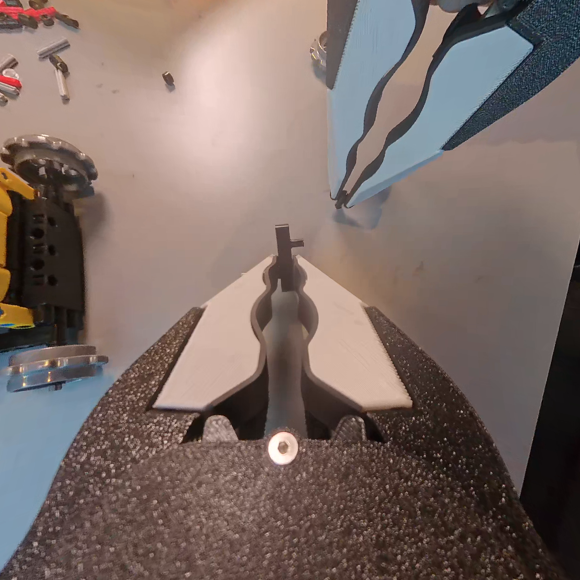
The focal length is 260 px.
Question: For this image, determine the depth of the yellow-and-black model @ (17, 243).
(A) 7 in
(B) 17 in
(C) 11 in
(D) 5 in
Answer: D

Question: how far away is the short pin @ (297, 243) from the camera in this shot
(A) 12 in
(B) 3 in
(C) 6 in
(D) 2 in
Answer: C

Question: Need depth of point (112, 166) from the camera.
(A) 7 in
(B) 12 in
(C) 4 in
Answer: A

